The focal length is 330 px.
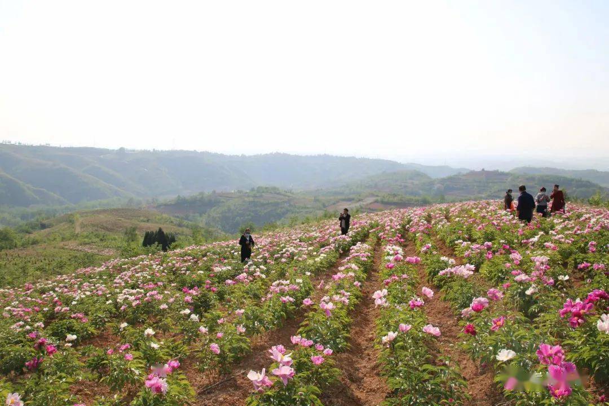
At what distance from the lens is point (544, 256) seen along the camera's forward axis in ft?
22.5

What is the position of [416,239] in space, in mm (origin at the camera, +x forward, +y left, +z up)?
(14258, -4769, -1550)

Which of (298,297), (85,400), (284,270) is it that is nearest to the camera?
(85,400)

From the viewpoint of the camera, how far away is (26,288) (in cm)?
1406

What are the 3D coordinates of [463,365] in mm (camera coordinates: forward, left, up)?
(5582, -2657, -2704)

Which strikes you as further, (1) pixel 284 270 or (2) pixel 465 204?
(2) pixel 465 204

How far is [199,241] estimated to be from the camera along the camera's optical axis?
34125 millimetres

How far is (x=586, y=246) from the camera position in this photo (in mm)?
8422

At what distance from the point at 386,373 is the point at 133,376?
3865mm

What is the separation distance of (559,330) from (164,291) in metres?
9.32

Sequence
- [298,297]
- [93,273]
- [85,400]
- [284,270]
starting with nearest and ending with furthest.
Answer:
[85,400] < [298,297] < [284,270] < [93,273]

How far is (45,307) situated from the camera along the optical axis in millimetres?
10070

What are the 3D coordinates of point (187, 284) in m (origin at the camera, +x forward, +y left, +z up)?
(11.44, 4.00, -2.78)

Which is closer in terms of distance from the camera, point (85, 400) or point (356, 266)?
point (85, 400)

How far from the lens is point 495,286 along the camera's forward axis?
7570 millimetres

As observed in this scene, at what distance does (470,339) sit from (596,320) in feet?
5.16

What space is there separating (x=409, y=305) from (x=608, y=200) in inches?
898

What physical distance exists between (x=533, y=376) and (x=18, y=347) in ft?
27.3

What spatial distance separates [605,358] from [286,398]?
12.3ft

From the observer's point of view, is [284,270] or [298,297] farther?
[284,270]

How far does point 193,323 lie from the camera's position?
273 inches

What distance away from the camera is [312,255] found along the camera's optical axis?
13.6 metres

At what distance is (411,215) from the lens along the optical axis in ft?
69.9
